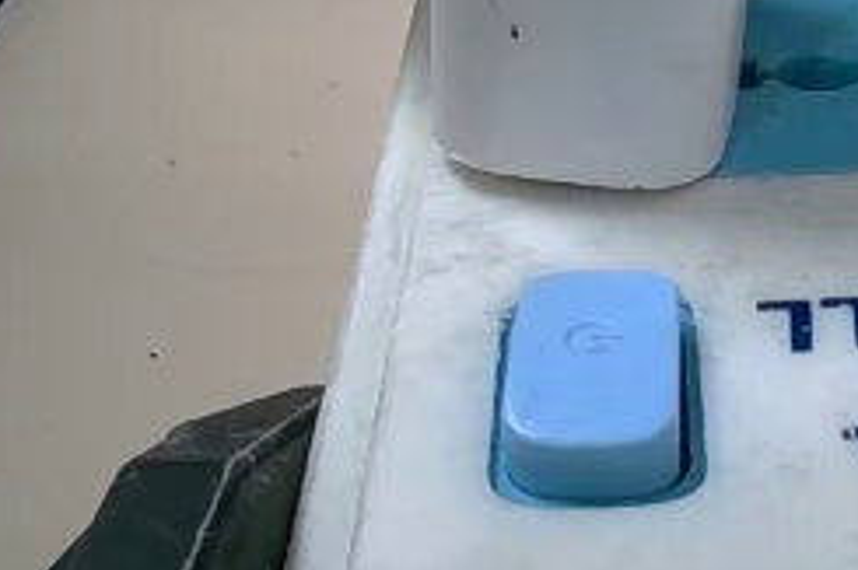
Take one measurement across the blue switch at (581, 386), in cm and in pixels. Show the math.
True span ~ 1.0 cm
Edges: (502, 386), (681, 386)
Apparent span = 681 - 502 = 179 px
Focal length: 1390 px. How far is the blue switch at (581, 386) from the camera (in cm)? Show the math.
Depth = focal length * true span / apparent span = 1390 * 1.0 / 179 = 7.8 cm
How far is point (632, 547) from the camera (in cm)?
7.5
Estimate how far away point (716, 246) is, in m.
0.096
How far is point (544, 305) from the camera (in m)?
0.085
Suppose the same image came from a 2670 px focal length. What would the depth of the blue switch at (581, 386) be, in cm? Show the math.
Depth = focal length * true span / apparent span = 2670 * 1.0 / 179 = 14.9 cm
